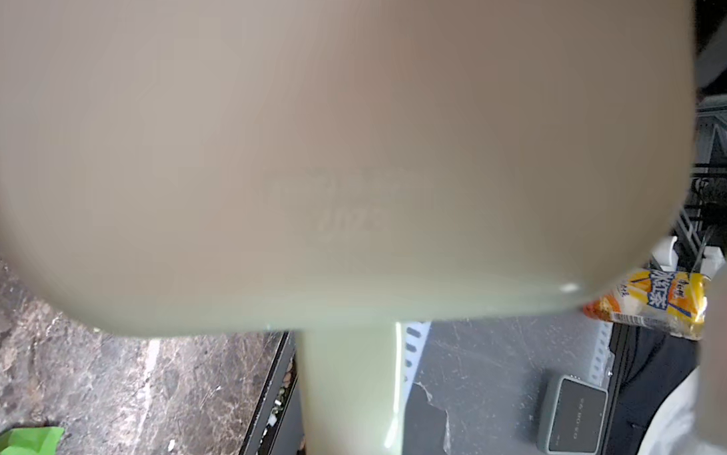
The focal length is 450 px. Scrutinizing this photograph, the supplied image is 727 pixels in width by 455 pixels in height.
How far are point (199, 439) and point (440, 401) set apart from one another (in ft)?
0.67

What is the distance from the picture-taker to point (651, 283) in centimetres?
48.5

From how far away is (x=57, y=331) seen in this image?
195 millimetres

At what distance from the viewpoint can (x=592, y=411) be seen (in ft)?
1.81

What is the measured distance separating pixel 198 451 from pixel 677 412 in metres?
0.76

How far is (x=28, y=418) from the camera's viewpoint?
0.624 feet

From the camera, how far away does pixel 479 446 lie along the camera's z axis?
1.367 ft

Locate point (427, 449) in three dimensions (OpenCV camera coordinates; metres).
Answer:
(0.052, 0.170, 0.367)

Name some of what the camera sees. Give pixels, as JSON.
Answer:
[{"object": "pale green dustpan", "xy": [318, 89]}]

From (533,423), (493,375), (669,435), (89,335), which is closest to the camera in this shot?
(89,335)

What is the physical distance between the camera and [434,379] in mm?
366

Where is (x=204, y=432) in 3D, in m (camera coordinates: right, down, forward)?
(-0.087, 0.105, 0.243)

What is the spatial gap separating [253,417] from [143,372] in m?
0.07

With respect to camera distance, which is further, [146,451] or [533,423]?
[533,423]

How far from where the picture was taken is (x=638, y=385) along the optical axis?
0.70 metres

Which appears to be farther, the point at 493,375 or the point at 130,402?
the point at 493,375

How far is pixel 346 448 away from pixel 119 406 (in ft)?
0.59

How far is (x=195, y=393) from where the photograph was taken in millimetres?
238
